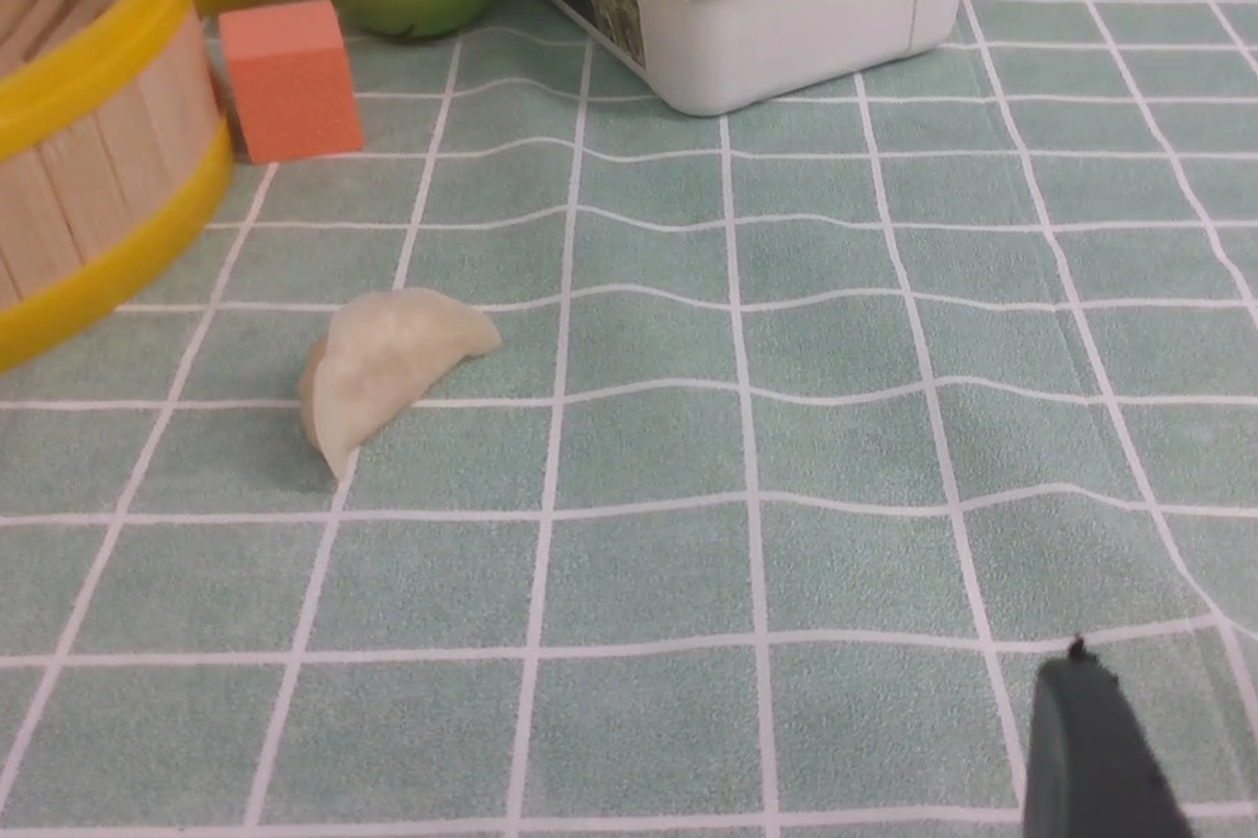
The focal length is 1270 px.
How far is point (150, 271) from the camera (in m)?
0.35
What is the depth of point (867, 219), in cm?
38.3
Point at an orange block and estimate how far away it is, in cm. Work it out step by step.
Location: (281, 41)
Edges: (275, 6), (305, 156)
Apparent size = √((305 - 275)² + (156 - 6)²) = 153 px
Actual size ≈ 4.7 cm
Distance = focal length · actual size / apparent size = 1270 · 4.7 / 153 = 39.0 cm
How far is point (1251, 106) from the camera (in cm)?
43.7
